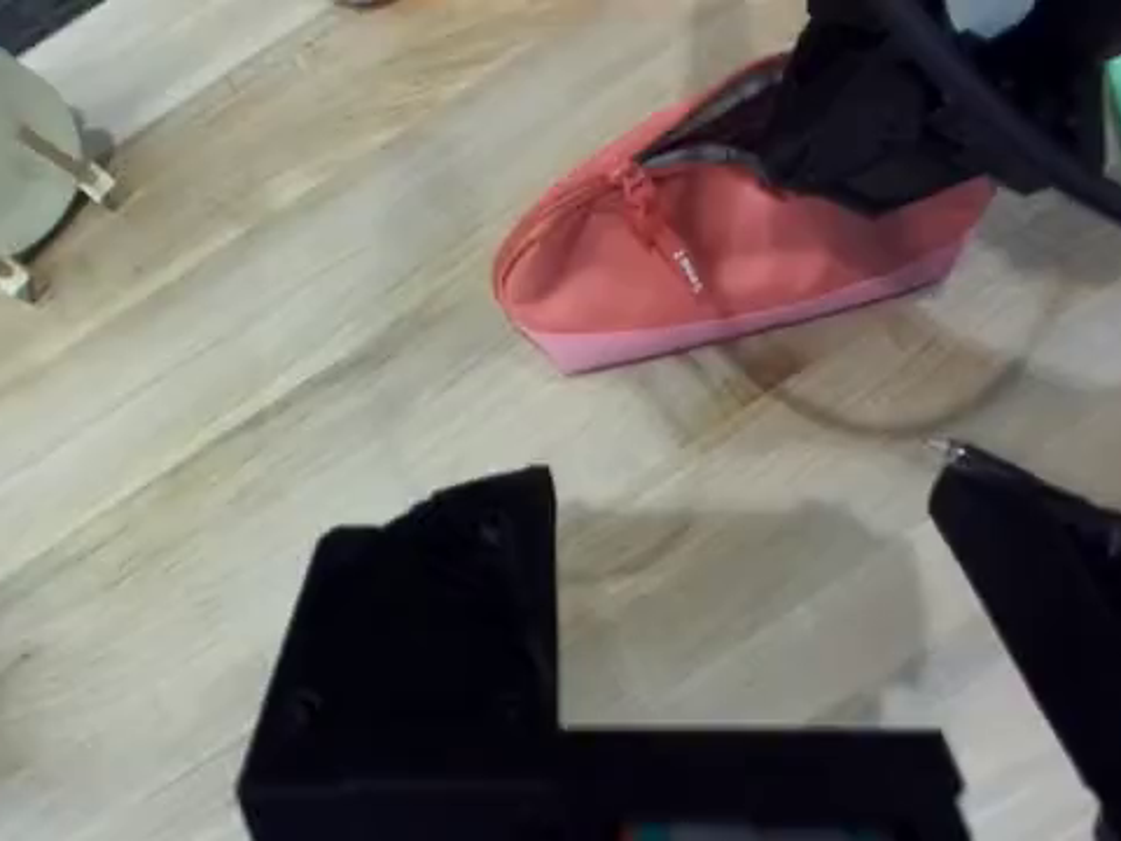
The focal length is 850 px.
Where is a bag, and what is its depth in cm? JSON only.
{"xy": [664, 258], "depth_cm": 35.8}
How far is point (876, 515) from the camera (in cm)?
40.2
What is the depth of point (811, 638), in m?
0.396
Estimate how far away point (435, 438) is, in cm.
43.3
